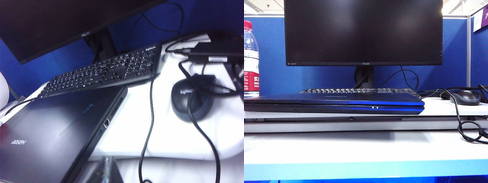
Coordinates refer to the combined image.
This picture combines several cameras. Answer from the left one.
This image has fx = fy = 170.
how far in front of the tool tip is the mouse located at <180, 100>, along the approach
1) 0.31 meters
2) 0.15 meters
2)
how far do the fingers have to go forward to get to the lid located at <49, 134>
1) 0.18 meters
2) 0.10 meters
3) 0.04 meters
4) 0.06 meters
1)
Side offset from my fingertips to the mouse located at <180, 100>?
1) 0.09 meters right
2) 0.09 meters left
1)
